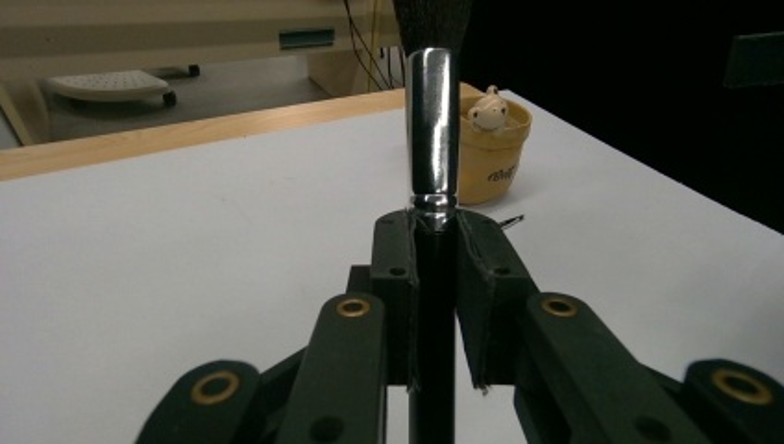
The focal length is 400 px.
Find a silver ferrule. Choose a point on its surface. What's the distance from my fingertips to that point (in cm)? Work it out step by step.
Where the fingertips would meet: at (427, 247), depth ≈ 11.4 cm
Silver ferrule: at (431, 69), depth ≈ 8.7 cm
Forward = object depth - fingertip depth = 8.7 - 11.4 = -2.7 cm
Right of the fingertips ≈ -0.1 cm
Down from the fingertips ≈ -4.1 cm
Distance = √(forward² + right² + down²) = √((-2.7)² + (-0.1)² + (-4.1)²) = 4.9 cm
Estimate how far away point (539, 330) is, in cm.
6.3
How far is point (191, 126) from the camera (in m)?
0.466
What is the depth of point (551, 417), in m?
0.064
